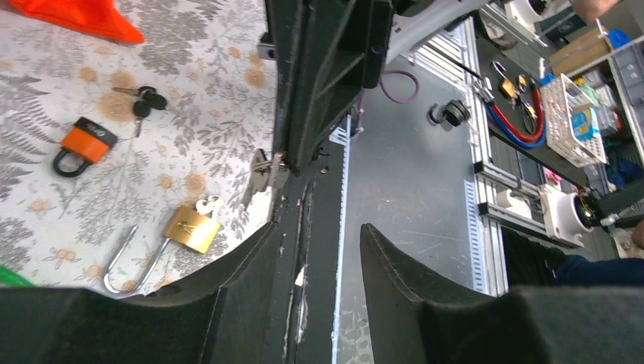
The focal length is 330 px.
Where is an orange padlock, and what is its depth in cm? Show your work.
Location: (88, 142)
Endpoints: (63, 176), (100, 126)
Apparent span = sqrt((100 - 63)**2 + (176 - 126)**2) = 62 px
Actual span ~ 7.1 cm
Depth = focal length * actual span / apparent span = 330 * 7.1 / 62 = 37.8 cm
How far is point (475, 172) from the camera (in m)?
0.823
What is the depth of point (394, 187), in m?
0.657
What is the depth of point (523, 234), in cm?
91.1
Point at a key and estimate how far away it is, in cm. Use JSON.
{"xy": [141, 109], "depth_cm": 44.6}
